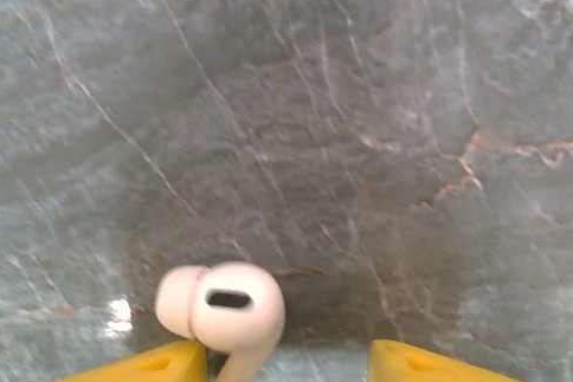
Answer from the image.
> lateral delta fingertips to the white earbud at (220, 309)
left by 0.012 m
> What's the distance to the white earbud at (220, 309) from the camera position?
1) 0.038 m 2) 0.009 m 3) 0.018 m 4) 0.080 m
4
